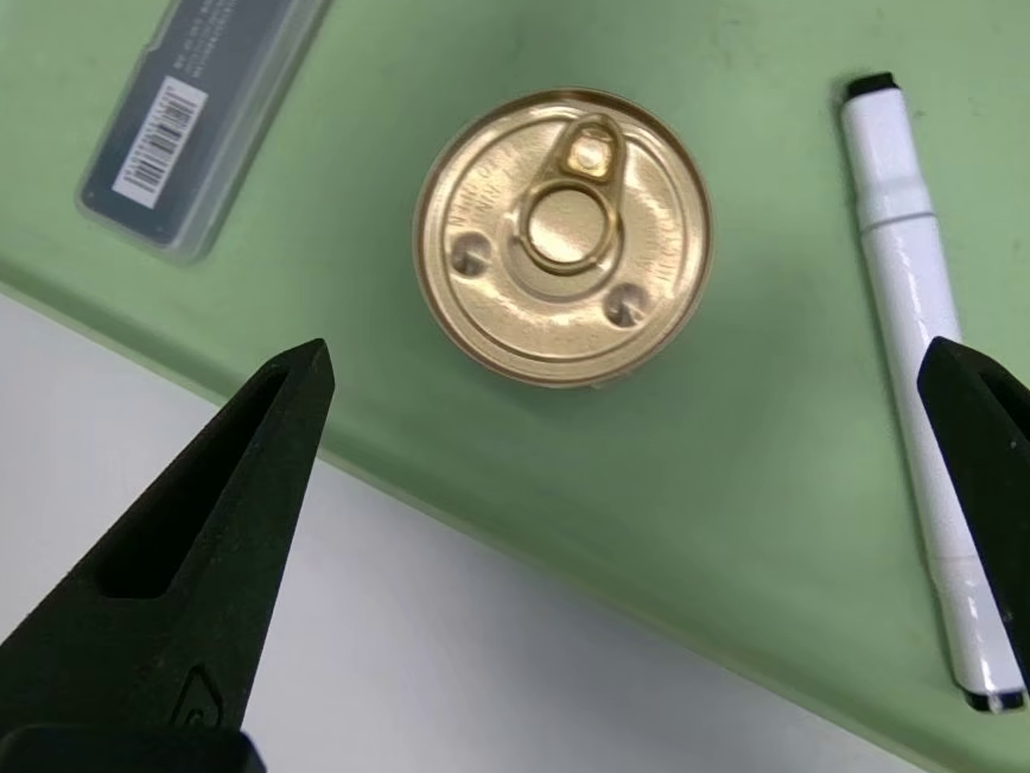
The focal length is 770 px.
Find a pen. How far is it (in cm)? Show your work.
Pixel: (913, 309)
Edges: (867, 77), (998, 714)
Apparent size = sqrt((998 - 867)^2 + (714 - 77)^2) = 650 px
Actual size ≈ 15.2 cm
Depth = focal length * actual size / apparent size = 770 * 15.2 / 650 = 18.0 cm
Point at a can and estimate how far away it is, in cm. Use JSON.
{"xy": [563, 235], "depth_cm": 16.9}
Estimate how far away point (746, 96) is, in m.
0.20
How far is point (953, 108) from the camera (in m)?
0.19
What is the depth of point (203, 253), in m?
0.22
